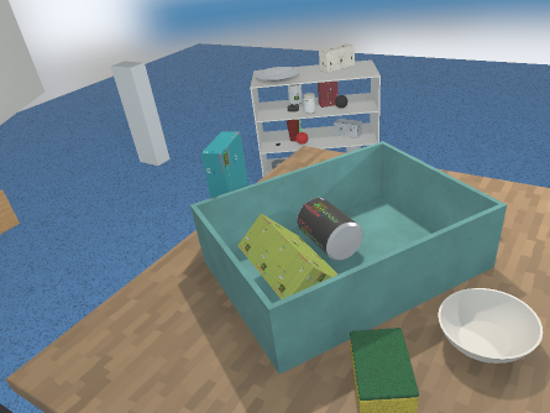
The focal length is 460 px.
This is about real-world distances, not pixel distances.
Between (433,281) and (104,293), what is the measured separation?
1.886 metres

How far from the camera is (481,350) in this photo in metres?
0.600

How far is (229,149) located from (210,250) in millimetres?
183

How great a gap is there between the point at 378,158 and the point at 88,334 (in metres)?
0.610

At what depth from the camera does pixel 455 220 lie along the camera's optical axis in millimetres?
785

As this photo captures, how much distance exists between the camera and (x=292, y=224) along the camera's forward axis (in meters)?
0.895

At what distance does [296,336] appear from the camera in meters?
0.593

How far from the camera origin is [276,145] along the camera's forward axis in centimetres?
258.9

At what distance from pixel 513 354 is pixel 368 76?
6.312 feet

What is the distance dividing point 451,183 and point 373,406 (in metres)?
0.404

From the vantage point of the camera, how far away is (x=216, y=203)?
799 mm

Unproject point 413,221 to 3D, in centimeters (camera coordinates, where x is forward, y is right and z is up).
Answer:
(87.6, 26.4, -2.9)

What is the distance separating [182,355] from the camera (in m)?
0.660

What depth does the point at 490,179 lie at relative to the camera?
0.983m

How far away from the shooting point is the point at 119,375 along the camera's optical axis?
2.109ft

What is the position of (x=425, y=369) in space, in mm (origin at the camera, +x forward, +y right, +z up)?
(590, 199, -214)

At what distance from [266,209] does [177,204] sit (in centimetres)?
210.9

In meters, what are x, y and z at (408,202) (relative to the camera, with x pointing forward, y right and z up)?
(0.891, 0.258, 0.008)
